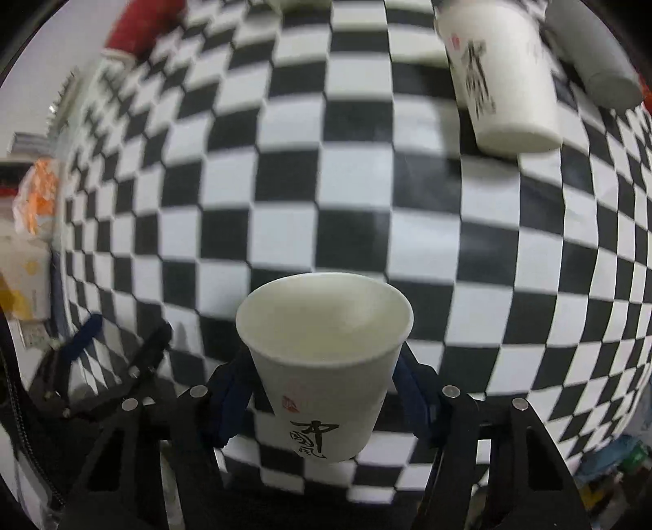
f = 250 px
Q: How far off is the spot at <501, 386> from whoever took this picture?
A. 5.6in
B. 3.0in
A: A. 5.6in
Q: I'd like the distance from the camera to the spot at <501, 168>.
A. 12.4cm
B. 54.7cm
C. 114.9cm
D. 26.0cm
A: A. 12.4cm
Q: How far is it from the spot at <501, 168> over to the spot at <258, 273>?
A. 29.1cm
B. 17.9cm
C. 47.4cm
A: B. 17.9cm
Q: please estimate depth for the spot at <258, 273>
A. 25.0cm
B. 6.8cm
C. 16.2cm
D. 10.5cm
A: C. 16.2cm
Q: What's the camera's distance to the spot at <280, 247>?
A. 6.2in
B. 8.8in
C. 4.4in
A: A. 6.2in
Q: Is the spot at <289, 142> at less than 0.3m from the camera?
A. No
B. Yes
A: B. Yes
